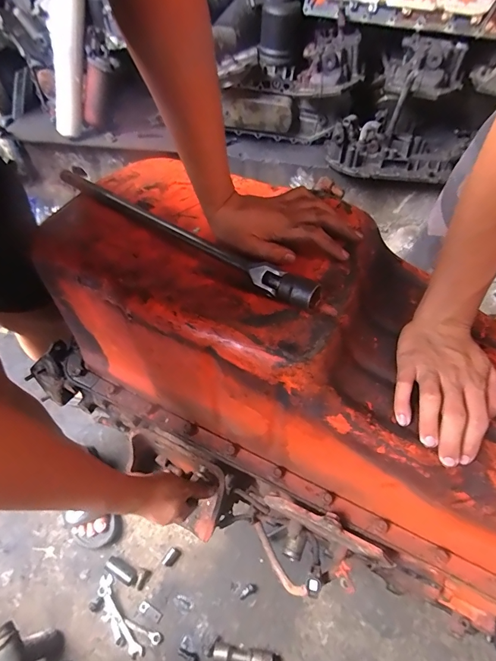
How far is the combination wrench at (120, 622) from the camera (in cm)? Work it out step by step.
Edges: (100, 586), (138, 657)
True span across the view ~ 18.6 cm
Span in pixels = sqrt((138 - 100)**2 + (657 - 586)**2) = 81 px
Focal length ~ 350 px
Depth = focal length * true span / span in pixels = 350 * 18.6 / 81 = 80.4 cm
